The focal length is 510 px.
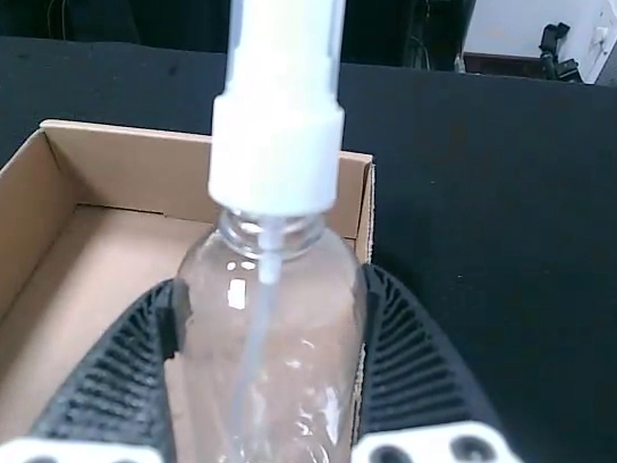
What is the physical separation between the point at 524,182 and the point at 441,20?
4.796 feet

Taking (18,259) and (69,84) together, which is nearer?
(18,259)

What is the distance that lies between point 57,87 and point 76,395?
301mm

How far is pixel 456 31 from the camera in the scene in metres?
1.528

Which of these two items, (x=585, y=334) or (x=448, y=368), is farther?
(x=585, y=334)

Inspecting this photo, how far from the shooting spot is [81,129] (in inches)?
9.08

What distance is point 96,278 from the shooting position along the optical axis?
0.775 feet

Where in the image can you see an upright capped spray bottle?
(271, 230)

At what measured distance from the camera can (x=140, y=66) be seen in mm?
348

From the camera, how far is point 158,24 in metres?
0.651

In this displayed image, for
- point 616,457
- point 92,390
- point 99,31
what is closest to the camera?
point 92,390

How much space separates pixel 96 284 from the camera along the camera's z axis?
0.767ft

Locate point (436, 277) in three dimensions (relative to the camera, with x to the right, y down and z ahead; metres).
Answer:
(0.057, 0.020, 0.233)

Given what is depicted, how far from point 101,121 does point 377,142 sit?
16.6 centimetres

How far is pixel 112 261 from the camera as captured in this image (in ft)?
0.795

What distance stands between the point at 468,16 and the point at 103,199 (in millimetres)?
1476

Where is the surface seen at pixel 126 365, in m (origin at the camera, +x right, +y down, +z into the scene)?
(-0.034, 0.025, 0.098)

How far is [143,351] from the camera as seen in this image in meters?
0.102
